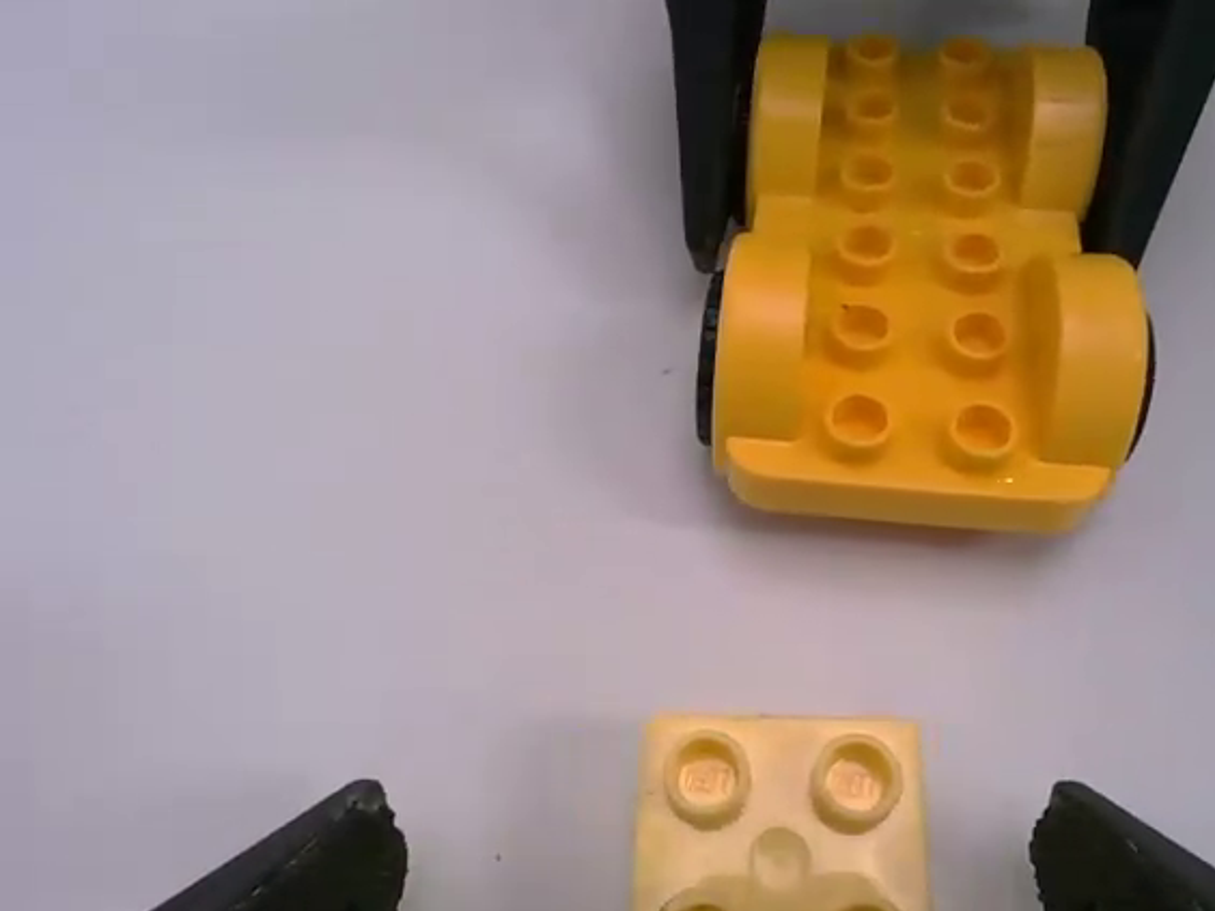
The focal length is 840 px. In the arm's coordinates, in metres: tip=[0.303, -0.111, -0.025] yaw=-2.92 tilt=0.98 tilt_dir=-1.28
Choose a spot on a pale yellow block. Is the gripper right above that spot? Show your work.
Pale yellow block: at (780, 884)
Where the gripper would land: (712, 830)
Error right in the picture ~ 0.007 m
Error up in the picture ~ -0.007 m
Picture right, in the arm's axes = (cos(yaw), sin(yaw)) = (cos(-2.92), sin(-2.92)) = (-0.976, -0.220)
Picture up, in the arm's axes = (-sin(yaw), cos(yaw)) = (0.220, -0.976)
Move = error right * picture right + error up * picture up = 0.007 * (-0.976, -0.220) + (-0.007) * (0.220, -0.976) = (-0.008, 0.005) m
Goal = tip + move = (0.303, -0.111) + (-0.008, 0.005) = (0.295, -0.106) m
Distance to move = sqrt((-0.008)**2 + 0.005**2) = 0.009 m
Lined up (within 0.02 m)? 0.009 < 0.02, so yes
